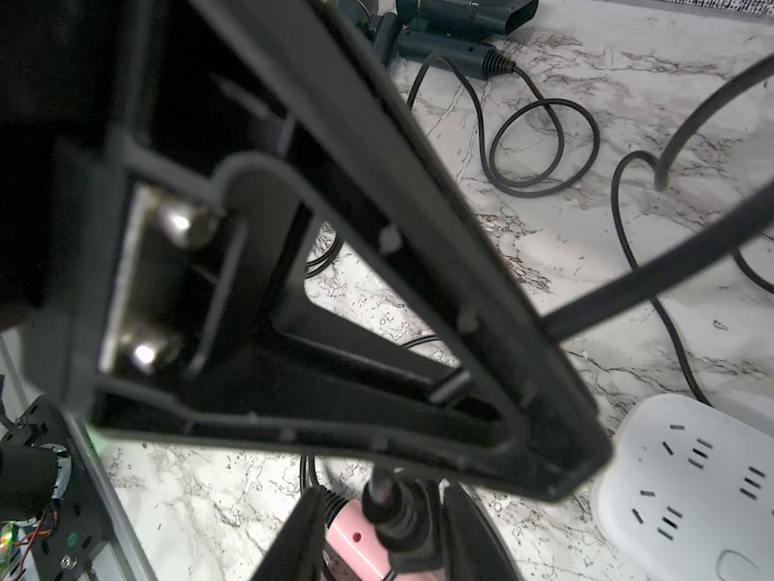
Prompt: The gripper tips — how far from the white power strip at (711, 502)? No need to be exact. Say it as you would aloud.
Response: Twenty-three centimetres.

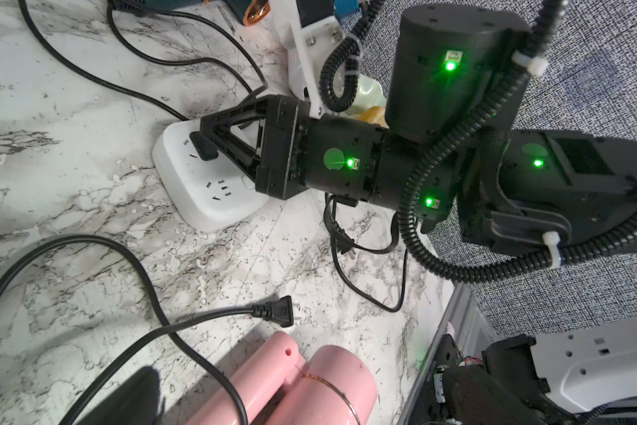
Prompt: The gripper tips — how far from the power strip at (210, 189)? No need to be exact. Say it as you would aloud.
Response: Twenty centimetres.

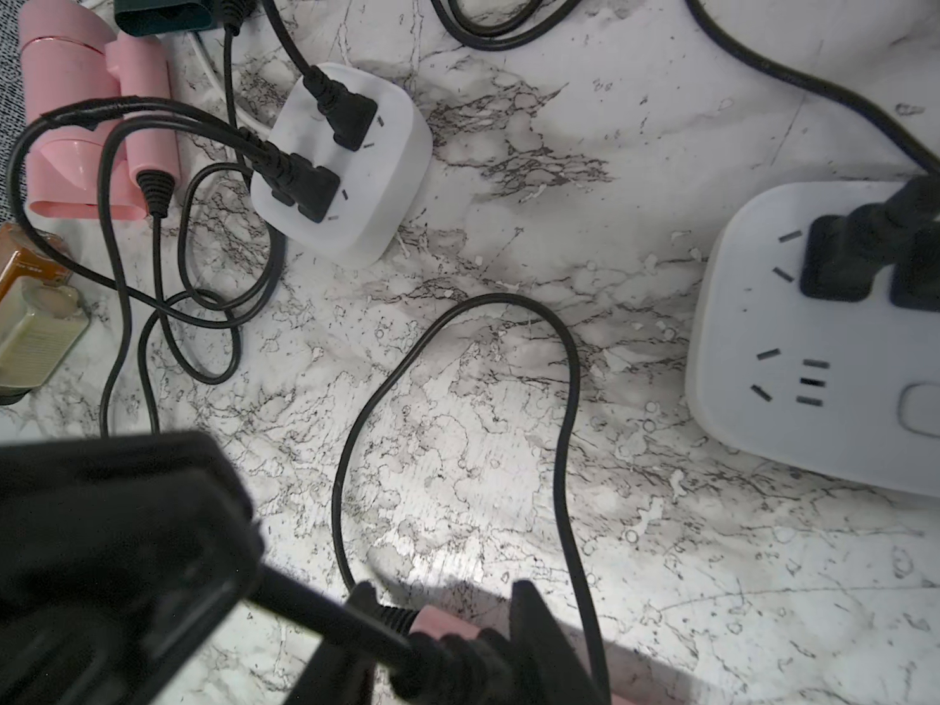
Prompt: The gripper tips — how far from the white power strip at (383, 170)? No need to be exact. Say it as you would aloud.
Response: Twenty-one centimetres.

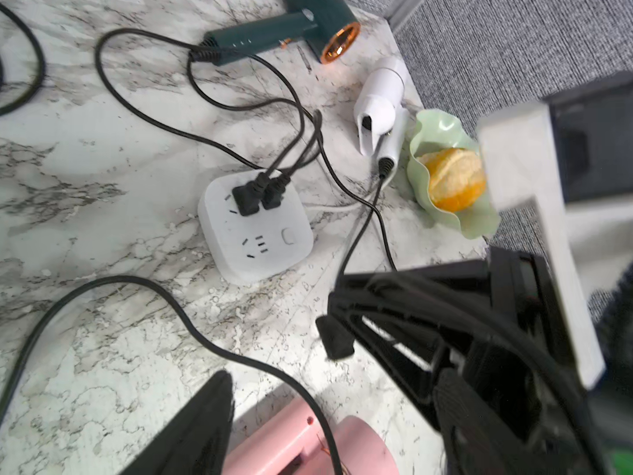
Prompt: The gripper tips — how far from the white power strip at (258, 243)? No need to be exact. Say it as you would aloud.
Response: Nineteen centimetres.

